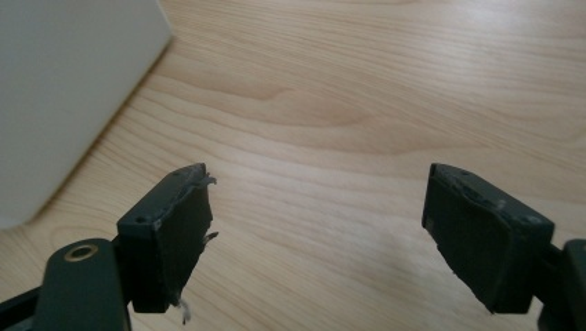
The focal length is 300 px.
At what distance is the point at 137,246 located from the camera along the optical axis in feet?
0.212

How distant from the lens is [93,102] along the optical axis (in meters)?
0.166

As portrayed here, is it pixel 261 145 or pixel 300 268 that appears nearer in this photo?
pixel 300 268

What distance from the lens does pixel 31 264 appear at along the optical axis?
149mm

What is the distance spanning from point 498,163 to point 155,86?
0.651 feet

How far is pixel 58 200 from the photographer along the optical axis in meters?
0.164

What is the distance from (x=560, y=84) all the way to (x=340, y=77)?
114 millimetres

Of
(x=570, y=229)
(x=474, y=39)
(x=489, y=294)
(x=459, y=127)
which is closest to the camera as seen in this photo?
(x=489, y=294)

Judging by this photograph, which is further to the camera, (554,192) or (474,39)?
(474,39)

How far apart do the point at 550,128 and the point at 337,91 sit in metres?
0.107

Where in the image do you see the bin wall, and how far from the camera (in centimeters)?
(68, 88), 15.0 centimeters

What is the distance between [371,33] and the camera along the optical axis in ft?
0.618

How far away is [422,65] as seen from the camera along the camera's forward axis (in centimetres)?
17.2

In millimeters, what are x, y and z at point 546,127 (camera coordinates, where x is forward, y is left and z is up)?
(147, -125, 19)

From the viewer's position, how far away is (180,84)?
0.622ft

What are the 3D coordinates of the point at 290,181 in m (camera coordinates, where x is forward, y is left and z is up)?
(0.151, 0.001, -0.008)

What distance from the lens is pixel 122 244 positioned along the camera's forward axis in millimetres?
65

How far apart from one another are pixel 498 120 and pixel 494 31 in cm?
6.5
